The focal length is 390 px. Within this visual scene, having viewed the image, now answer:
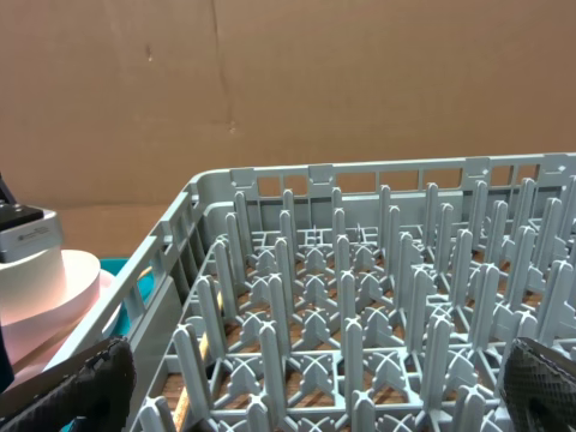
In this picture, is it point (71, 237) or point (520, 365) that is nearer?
point (520, 365)

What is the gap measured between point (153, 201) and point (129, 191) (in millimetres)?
40

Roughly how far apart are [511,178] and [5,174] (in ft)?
2.454

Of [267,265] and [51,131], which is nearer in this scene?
[267,265]

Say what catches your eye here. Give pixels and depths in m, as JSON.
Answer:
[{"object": "plain brown cardboard wall", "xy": [419, 72], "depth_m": 0.526}]

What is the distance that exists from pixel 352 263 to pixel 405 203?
0.335 feet

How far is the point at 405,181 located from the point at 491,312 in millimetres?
308

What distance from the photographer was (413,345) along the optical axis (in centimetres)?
30.1

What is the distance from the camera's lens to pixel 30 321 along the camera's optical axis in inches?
12.99

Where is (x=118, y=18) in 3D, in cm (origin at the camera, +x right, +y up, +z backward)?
(-22.5, 26.3, -53.2)

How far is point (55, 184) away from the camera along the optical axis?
2.140ft

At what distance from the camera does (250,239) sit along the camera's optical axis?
0.466m

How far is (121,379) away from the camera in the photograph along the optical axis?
0.093 m

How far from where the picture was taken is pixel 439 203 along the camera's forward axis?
46.3cm

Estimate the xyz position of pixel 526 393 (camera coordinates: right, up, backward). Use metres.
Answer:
(0.053, -0.039, -0.082)

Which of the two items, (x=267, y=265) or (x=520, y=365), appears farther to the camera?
(x=267, y=265)

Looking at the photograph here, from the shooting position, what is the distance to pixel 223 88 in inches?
22.08

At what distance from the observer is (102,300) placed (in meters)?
0.251
